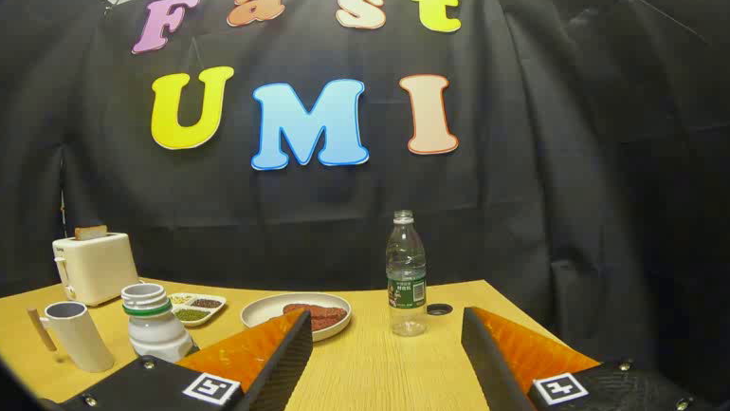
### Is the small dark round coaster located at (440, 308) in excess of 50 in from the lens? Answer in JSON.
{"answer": false}

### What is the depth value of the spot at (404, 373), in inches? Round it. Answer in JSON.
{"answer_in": 14}

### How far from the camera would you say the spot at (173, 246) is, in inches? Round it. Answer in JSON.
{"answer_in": 36}

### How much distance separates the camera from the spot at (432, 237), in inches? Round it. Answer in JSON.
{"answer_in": 37}

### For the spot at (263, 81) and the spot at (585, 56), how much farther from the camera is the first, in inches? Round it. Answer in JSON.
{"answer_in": 12}

